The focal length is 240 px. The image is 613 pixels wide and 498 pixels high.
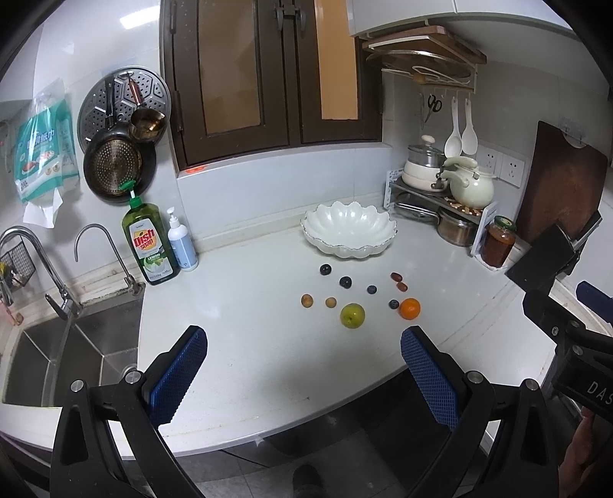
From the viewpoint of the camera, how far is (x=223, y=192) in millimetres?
652

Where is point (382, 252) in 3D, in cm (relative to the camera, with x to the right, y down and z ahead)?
(22.9, -2.0, 66.0)

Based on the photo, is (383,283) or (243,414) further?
(383,283)

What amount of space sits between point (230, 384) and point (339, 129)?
836mm

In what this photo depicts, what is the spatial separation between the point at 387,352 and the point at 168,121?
74.3cm

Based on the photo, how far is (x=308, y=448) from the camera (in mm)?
769

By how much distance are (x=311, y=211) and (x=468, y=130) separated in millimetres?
601

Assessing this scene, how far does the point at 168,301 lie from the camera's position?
1.726 feet

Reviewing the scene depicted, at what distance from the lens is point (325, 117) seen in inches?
28.50

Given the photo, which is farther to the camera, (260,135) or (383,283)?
(260,135)

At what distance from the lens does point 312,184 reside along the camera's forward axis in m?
0.76

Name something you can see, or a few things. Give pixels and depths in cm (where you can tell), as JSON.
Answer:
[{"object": "brown-framed window", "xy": [238, 73]}, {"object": "blueberry", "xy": [394, 303], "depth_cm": 48.0}]

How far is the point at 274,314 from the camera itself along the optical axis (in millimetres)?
490

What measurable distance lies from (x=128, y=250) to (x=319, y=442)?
1.04 metres

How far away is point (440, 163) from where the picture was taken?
65.3cm

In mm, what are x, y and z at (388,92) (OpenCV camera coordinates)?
(326, -643, 700)

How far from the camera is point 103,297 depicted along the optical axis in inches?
21.47

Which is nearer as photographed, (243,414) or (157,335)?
(243,414)
